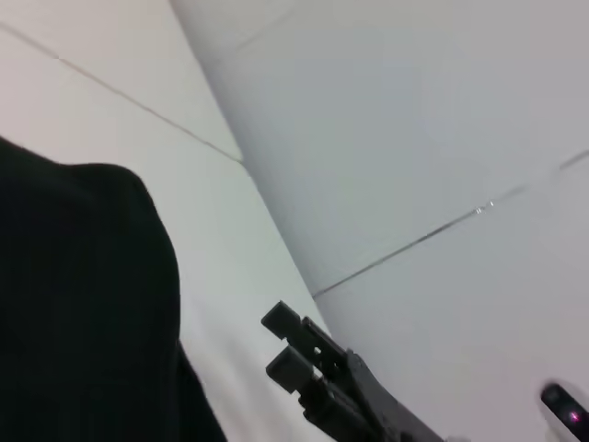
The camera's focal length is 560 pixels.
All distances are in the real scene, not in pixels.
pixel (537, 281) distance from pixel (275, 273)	31.6 centimeters.
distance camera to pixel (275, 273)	62.7 centimeters.
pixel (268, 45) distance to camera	76.6 centimeters.
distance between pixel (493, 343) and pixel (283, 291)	27.2 centimeters.
